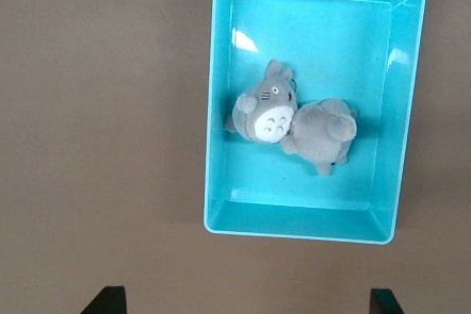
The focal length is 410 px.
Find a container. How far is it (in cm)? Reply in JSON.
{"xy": [345, 30], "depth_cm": 57.1}
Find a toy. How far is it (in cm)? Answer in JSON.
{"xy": [321, 135], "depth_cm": 52.0}
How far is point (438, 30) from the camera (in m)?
0.570
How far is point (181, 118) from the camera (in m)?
0.595
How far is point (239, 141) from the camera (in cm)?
60.3
